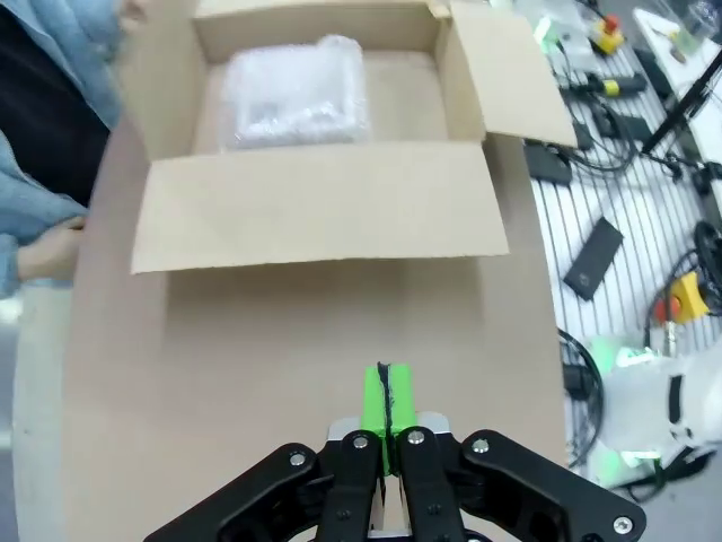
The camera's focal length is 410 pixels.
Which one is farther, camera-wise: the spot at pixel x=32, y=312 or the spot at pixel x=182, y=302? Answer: The spot at pixel x=32, y=312
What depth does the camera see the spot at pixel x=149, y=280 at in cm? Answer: 44.6cm
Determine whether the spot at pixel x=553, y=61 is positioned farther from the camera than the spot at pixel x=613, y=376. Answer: Yep
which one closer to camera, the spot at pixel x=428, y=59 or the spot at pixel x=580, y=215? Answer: The spot at pixel x=428, y=59
